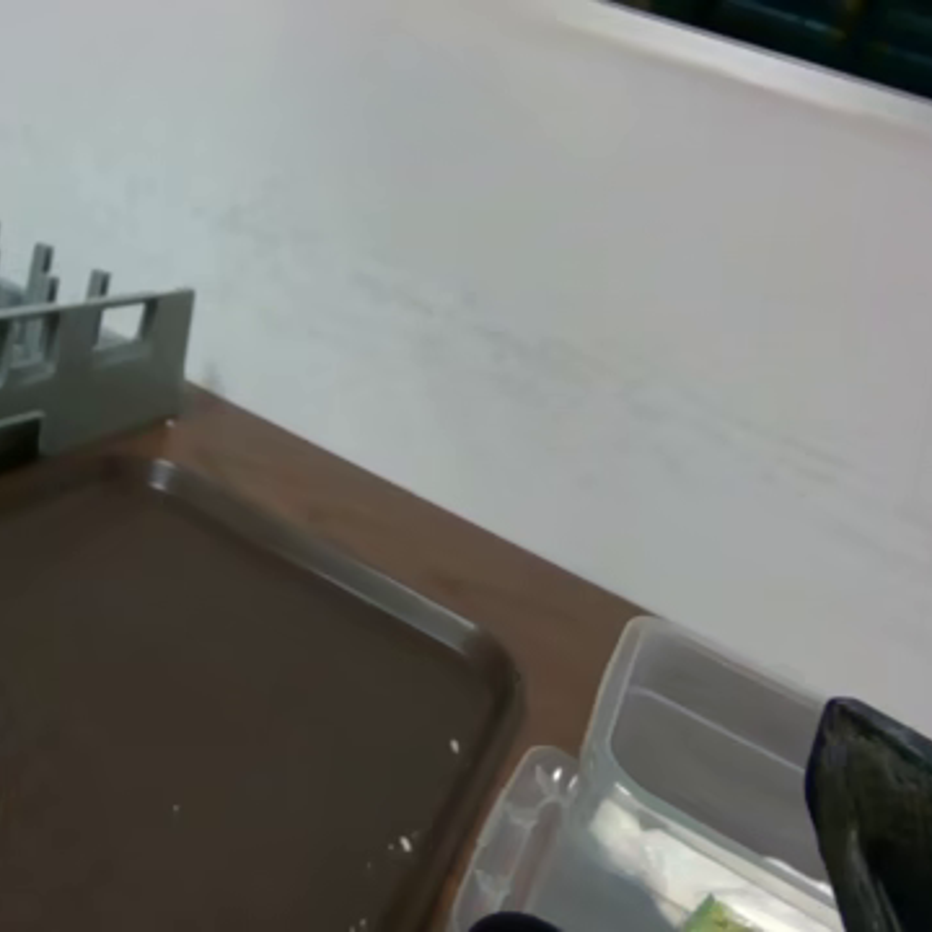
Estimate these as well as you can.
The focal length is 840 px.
- Does the brown tray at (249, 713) lie on the left-hand or right-hand side of the gripper?
= left
- how far ahead along the gripper direction is the brown tray
Answer in cm.
= 22.9
